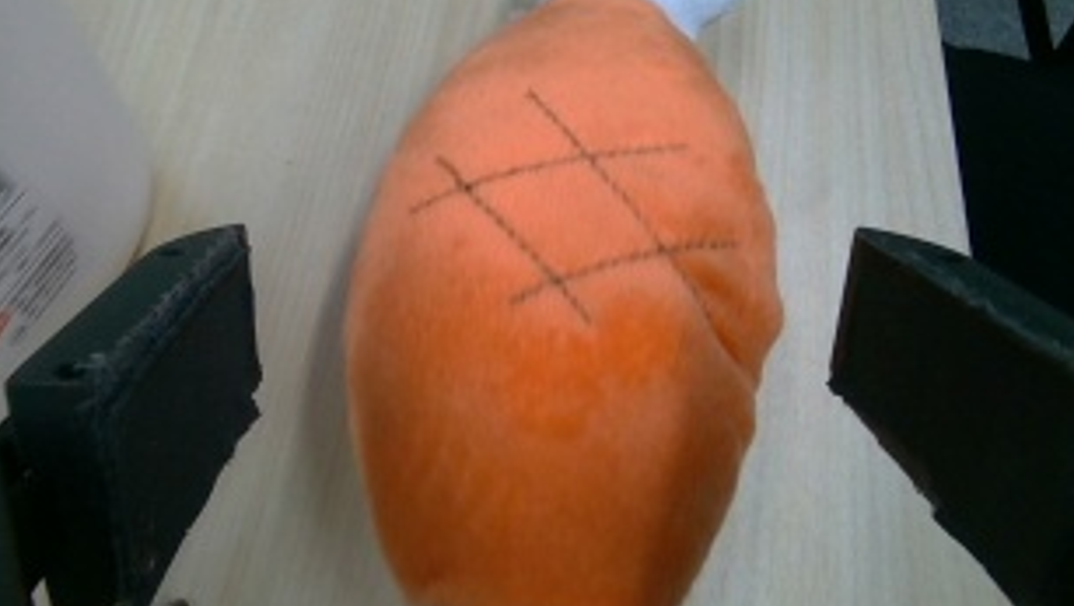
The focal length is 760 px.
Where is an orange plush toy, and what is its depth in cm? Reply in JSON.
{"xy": [564, 317], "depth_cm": 11.6}
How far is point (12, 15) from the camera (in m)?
0.114
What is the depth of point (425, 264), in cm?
12.4
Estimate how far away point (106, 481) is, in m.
0.064
